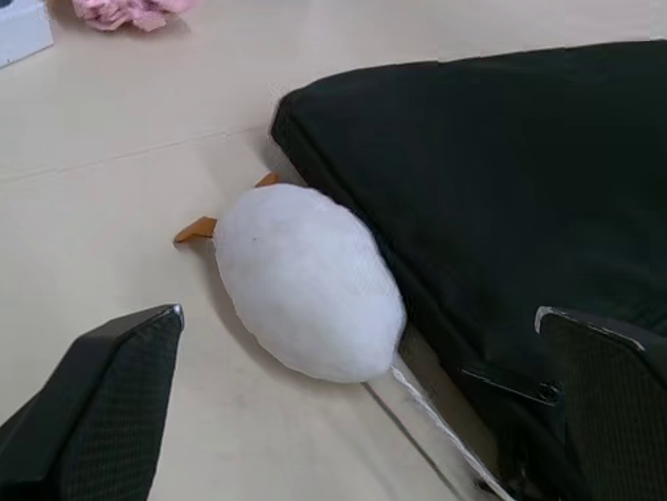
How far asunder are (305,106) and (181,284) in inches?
4.69

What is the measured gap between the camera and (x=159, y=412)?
3.33 inches

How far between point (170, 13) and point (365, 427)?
303 mm

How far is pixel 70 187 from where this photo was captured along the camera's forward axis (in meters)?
0.251

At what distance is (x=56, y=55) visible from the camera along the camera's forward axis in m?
0.331

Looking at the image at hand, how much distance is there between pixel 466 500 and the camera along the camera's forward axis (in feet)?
0.570

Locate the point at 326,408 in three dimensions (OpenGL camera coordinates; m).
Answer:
(-0.003, -0.058, -0.188)

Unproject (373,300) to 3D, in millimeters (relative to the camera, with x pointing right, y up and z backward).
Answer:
(15, -19, -195)

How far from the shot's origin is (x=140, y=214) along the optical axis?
24.4 centimetres

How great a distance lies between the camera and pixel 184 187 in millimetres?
263

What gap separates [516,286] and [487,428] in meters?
0.055

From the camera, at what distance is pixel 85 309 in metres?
0.202

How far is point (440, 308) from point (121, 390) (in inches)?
5.89

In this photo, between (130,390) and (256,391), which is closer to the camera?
(130,390)

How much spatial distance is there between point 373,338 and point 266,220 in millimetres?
62

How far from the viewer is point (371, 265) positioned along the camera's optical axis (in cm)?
20.3

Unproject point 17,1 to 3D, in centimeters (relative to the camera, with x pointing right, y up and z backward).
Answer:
(-18.9, 14.9, -30.7)

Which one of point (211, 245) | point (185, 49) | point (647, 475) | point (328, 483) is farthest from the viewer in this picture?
point (185, 49)

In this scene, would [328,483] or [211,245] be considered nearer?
[328,483]

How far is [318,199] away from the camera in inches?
8.45

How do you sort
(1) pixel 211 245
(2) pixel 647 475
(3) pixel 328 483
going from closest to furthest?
(2) pixel 647 475 < (3) pixel 328 483 < (1) pixel 211 245

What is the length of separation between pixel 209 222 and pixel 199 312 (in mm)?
50

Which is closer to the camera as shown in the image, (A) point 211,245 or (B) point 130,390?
(B) point 130,390
